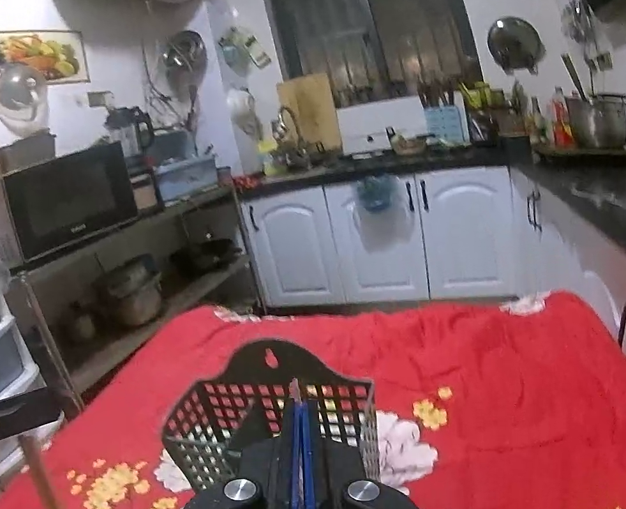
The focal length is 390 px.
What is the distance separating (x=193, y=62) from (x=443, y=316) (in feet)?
6.488

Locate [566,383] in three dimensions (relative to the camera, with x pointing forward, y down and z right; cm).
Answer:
(37.0, 13.8, 30.0)

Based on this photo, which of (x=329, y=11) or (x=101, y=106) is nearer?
(x=101, y=106)

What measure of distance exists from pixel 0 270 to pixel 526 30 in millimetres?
2451

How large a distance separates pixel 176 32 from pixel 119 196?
1.416 metres

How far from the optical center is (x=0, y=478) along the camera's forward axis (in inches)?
26.00

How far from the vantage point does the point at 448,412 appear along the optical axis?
39.1 cm

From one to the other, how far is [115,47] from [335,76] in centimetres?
126.6

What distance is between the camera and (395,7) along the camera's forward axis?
1.973 meters

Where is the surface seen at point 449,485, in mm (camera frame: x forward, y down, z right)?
(297, 205, 128)

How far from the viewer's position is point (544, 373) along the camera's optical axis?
15.75 inches

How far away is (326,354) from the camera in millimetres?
566

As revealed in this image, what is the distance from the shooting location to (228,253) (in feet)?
6.001

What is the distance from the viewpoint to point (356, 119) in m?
2.160

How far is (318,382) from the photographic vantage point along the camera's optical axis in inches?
12.57

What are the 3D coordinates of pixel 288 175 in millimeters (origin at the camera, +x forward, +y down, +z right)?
(2096, -431, -131)

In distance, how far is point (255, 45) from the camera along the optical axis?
2.173 m

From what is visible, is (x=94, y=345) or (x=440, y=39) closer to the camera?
(x=94, y=345)

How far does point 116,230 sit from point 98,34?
115.8 centimetres

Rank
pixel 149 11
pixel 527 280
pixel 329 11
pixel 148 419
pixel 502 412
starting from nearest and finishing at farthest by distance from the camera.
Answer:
1. pixel 502 412
2. pixel 148 419
3. pixel 527 280
4. pixel 149 11
5. pixel 329 11

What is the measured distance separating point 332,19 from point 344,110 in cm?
65.3

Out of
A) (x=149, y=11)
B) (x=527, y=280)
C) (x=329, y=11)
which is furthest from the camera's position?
(x=329, y=11)

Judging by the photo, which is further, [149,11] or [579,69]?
[149,11]
